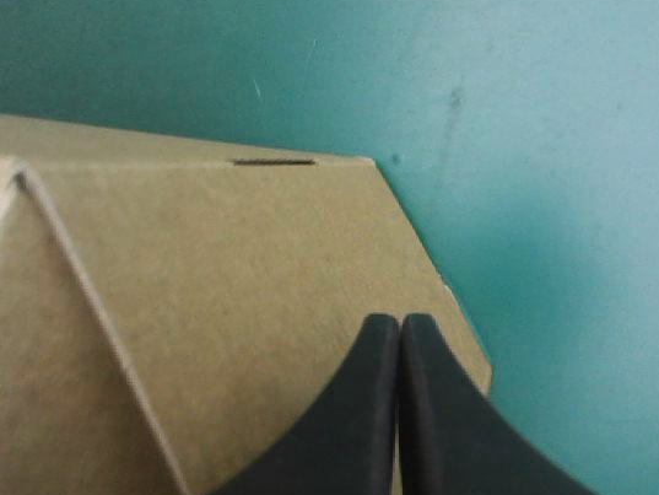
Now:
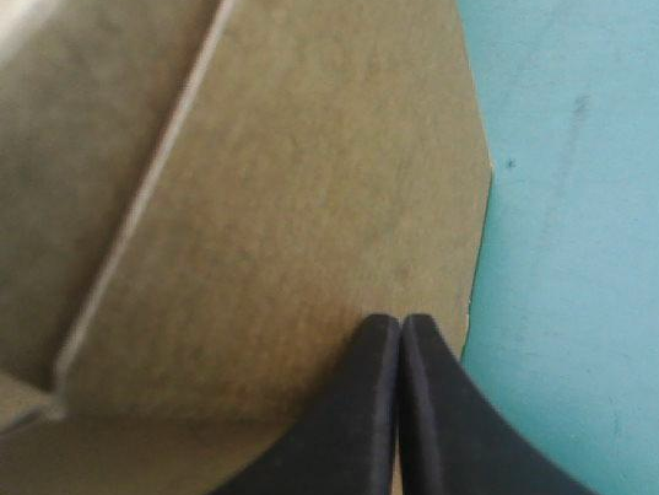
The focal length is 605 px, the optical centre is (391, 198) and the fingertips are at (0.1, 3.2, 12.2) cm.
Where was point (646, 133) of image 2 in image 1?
[513, 125]
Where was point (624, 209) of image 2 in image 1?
[494, 199]
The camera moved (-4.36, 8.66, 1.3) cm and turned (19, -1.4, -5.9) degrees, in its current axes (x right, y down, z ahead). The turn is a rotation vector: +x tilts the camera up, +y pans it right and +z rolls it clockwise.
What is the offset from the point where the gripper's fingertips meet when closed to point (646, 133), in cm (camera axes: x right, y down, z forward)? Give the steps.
In image 1: (513, 125)
Lens distortion: small
Without the rotation = (513, 125) rotated by (-19, 1.4, 5.9) degrees = (528, 342)
Parallax in y = 342 − 133 = 209 px
Pixels from centre = 342 − 198 = 144 px
Depth = (focal length × move down − pixels from centre × move ahead) / parallax = (605 × 8.66 − 144 × 1.3) / 209 = (5239.3 − 187.2) / 209 = 5052.1 / 209 = 24.2 cm
Right of the camera = (x − centre x) × depth / focal length = (646 − 391) × 24.2 / 605 = 10.2 cm
Down from the camera = (y − centre y) × depth / focal length = (133 − 198) × 24.2 / 605 = -2.6 cm
Offset = (right, down, depth) − fingertips = (10.2, -2.6, 24.2) − (0.1, 3.2, 12.2) = (10.1, -5.8, 12.0) cm
Between the fingers? no
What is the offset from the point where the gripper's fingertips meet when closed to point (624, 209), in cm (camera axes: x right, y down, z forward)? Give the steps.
In image 1: (494, 199)
Lens distortion: small
Without the rotation = (494, 199) rotated by (-19, 1.4, 5.9) degrees = (505, 420)
Parallax in y = 420 − 209 = 211 px
Pixels from centre = 420 − 198 = 222 px
Depth = (focal length × move down − pixels from centre × move ahead) / parallax = (605 × 8.66 − 222 × 1.3) / 211 = (5239.3 − 288.6) / 211 = 4950.7 / 211 = 23.5 cm
Right of the camera = (x − centre x) × depth / focal length = (624 − 391) × 23.5 / 605 = 9.1 cm
Down from the camera = (y − centre y) × depth / focal length = (209 − 198) × 23.5 / 605 = 0.4 cm
Offset = (right, down, depth) − fingertips = (9.1, 0.4, 23.5) − (0.1, 3.2, 12.2) = (9.0, -2.8, 11.3) cm
Between the fingers? no
